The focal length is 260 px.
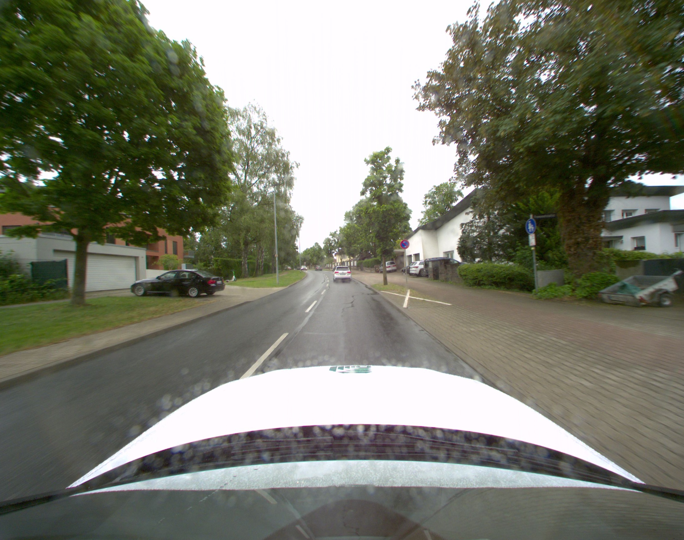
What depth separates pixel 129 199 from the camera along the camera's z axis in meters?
8.69

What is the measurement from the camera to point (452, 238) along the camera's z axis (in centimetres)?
2770

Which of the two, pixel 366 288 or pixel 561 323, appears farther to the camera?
pixel 366 288

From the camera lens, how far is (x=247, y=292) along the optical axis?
1545cm

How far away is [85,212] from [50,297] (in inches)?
303

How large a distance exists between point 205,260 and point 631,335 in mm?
59277

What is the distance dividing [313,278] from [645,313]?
29.0 metres

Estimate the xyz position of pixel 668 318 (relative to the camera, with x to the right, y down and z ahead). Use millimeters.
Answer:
(7015, 1082, 5578)

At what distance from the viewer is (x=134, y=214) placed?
12.8 m

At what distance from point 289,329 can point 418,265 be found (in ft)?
70.1

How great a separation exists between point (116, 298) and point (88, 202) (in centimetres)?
601

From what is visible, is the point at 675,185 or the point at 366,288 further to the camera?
the point at 675,185

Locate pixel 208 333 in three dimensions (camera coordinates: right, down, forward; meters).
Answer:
(-3.28, 1.54, 6.09)

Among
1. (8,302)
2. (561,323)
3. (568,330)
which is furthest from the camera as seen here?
(8,302)

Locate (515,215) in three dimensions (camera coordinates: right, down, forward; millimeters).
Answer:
(11345, -3538, 17198)

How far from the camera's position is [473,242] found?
16.7 metres

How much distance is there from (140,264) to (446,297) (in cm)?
2189

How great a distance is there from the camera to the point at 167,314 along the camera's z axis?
837cm

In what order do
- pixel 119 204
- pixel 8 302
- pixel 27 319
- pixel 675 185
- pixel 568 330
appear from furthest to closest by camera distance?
pixel 675 185 → pixel 8 302 → pixel 119 204 → pixel 27 319 → pixel 568 330

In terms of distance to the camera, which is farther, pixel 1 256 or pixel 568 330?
pixel 1 256

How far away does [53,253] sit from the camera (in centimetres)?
1336

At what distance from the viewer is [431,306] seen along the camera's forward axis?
355 inches

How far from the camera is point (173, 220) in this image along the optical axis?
11.6 meters
